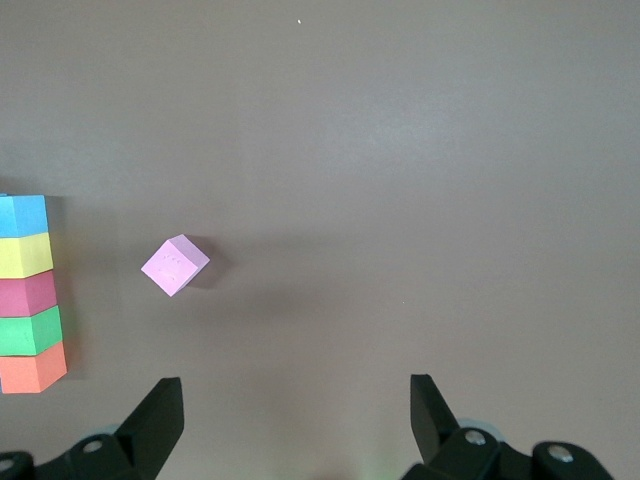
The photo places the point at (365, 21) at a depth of 21.9 inches.
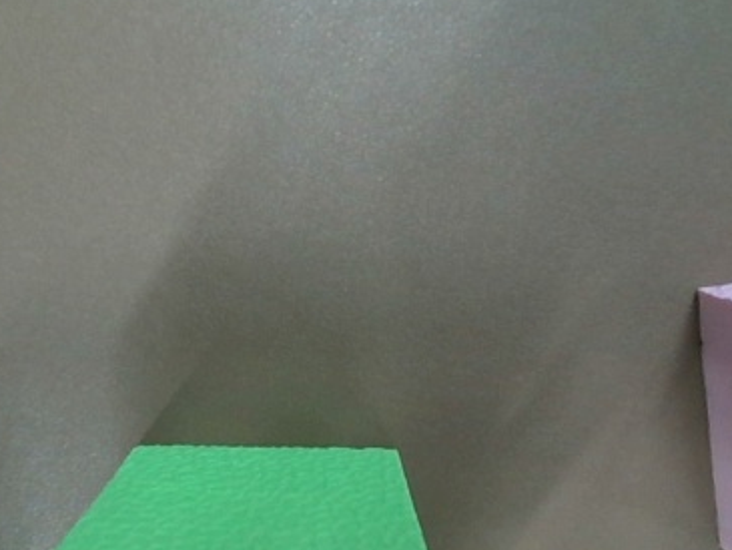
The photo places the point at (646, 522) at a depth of 7.1 inches.
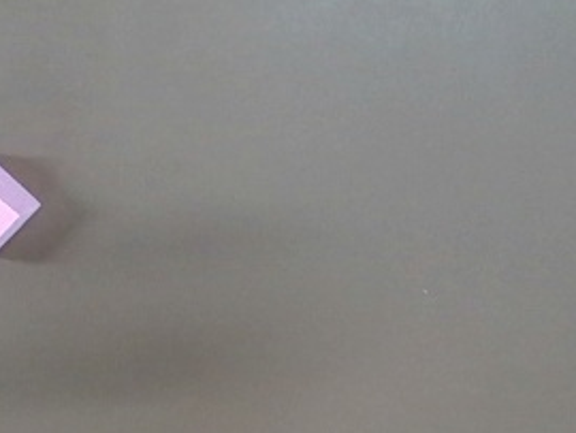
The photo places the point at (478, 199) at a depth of 26.0 inches.
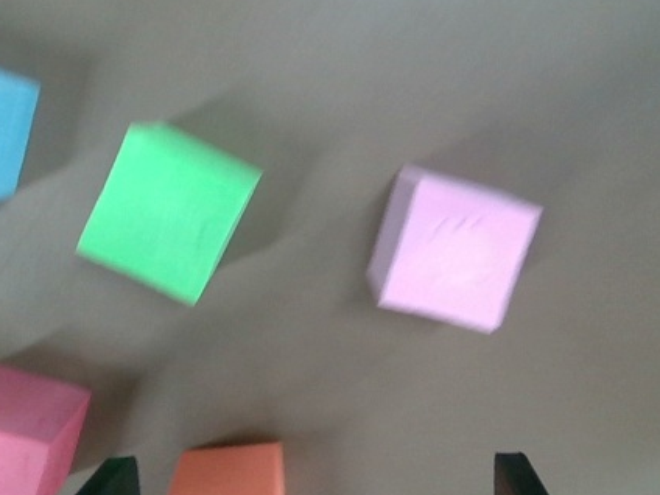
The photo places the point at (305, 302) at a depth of 13.7 inches.
